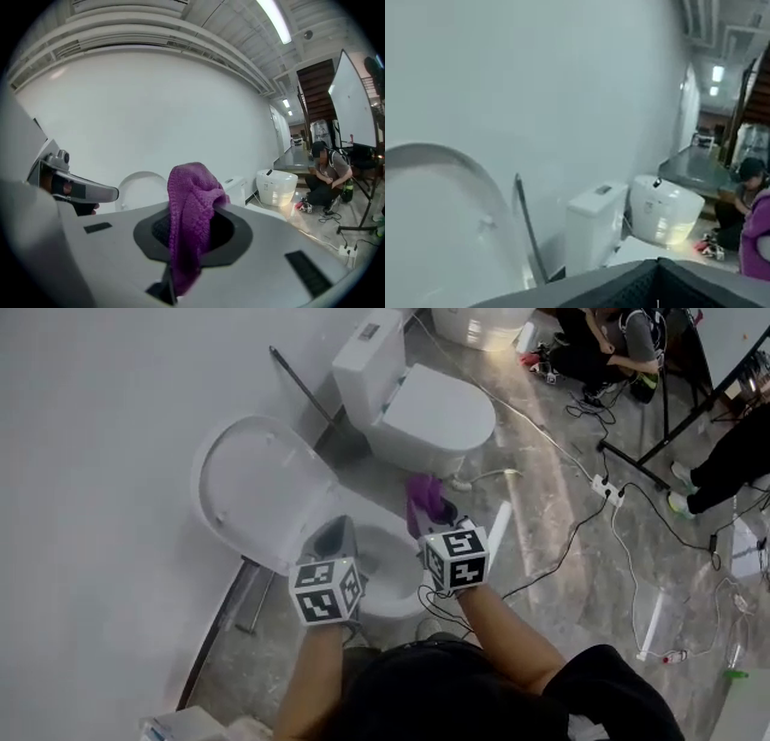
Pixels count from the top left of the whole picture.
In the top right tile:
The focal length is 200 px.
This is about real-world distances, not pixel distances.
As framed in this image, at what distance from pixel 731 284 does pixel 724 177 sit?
4110 mm

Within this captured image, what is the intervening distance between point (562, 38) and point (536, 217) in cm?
87.6

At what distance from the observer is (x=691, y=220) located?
5.162 feet

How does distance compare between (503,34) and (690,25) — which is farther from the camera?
(690,25)

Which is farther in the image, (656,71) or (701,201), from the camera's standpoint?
(656,71)

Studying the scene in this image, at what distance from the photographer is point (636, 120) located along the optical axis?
1910 mm

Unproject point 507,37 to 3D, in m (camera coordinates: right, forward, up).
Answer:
(-0.277, 0.733, 0.419)

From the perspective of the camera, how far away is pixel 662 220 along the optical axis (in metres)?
1.64

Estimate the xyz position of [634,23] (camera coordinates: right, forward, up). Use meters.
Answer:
(0.388, 1.427, 1.038)

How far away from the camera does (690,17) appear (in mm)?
2199

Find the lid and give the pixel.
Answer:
(412, 243)

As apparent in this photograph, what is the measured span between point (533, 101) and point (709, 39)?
332.4cm

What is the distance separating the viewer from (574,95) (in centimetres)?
111.7

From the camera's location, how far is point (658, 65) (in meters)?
2.07

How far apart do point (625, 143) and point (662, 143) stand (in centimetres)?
144.4

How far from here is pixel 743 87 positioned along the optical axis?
132.09 inches

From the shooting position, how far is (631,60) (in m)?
1.53

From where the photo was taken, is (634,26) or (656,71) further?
(656,71)
